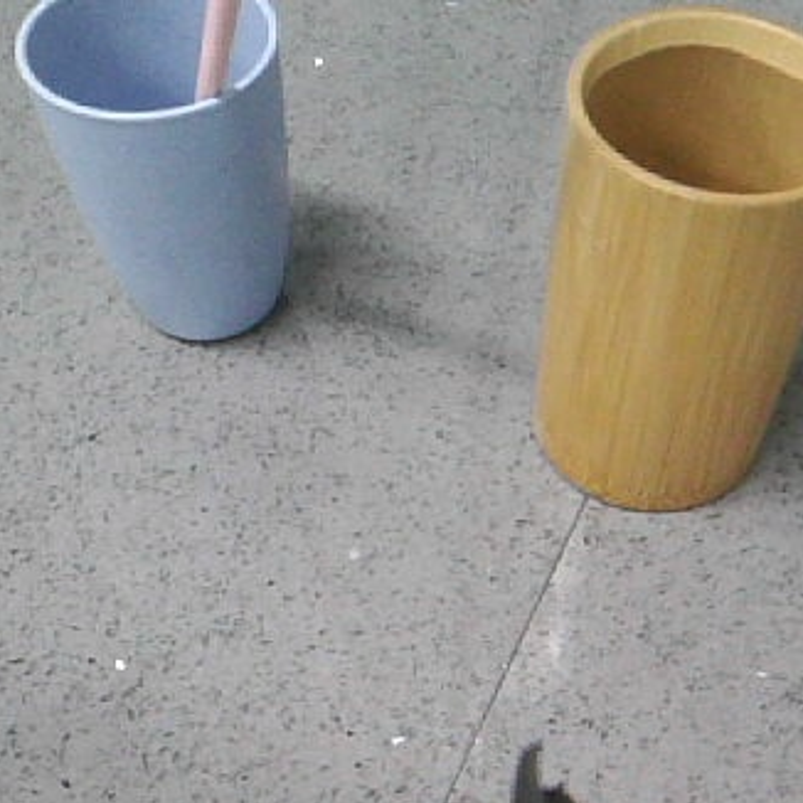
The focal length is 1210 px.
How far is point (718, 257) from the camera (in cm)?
31.2
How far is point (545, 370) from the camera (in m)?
0.393
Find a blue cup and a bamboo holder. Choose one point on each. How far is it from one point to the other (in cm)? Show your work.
Blue cup: at (176, 178), depth ≈ 36.7 cm
Bamboo holder: at (722, 134), depth ≈ 36.5 cm
Difference across the image ≈ 16.5 cm
Depth difference = 36.7 − 36.5 = 0.2 cm
Straight-line distance = √(difference across the image² + depth difference²) = √(16.5² + 0.2²) = 16.5 cm
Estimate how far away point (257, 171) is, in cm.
38.5
